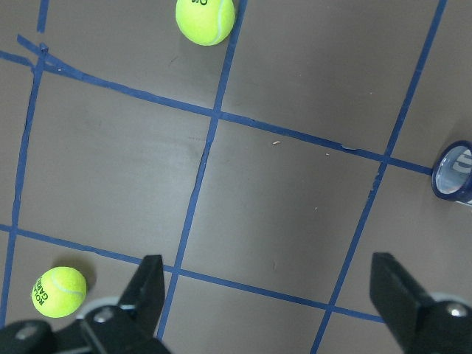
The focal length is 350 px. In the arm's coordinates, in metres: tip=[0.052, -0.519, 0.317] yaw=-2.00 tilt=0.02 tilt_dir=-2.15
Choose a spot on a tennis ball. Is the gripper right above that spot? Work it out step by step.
Tennis ball: pixel (205, 21)
Going straight down, the gripper lands at: (250, 155)
Error right in the picture ≈ -0.048 m
Error up in the picture ≈ 0.158 m
Picture right, in the arm's axes = (cos(yaw), sin(yaw)) = (cos(-2.00), sin(-2.00)) = (-0.416, -0.909)
Picture up, in the arm's axes = (-sin(yaw), cos(yaw)) = (0.909, -0.416)
Move = error right × picture right + error up × picture up = -0.048 × (-0.416, -0.909) + 0.158 × (0.909, -0.416) = (0.164, -0.022) m
New position = tip + move = (0.052, -0.519) + (0.164, -0.022) = (0.216, -0.541) m
Distance to move = √(0.164² + (-0.022)²) = 0.165 m
Lined up (within 0.02 m)? 0.165 ≥ 0.02, so no
